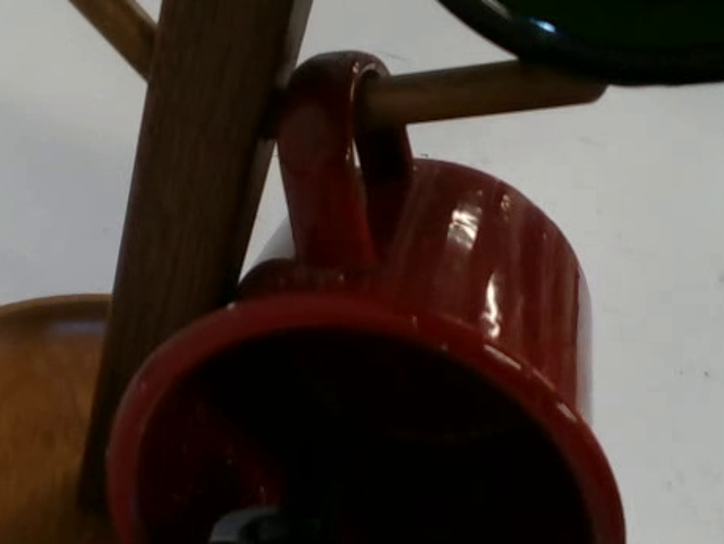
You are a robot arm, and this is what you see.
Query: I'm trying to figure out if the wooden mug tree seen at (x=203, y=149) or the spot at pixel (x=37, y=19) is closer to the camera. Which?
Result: wooden mug tree seen at (x=203, y=149)
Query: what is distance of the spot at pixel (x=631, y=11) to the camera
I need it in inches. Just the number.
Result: 5.3
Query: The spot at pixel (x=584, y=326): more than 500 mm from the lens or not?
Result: No.
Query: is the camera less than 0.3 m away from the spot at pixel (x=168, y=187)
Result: Yes.
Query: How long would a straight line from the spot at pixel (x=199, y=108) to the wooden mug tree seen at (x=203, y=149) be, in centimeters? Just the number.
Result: 0.9
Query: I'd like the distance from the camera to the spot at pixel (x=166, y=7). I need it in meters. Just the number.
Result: 0.180
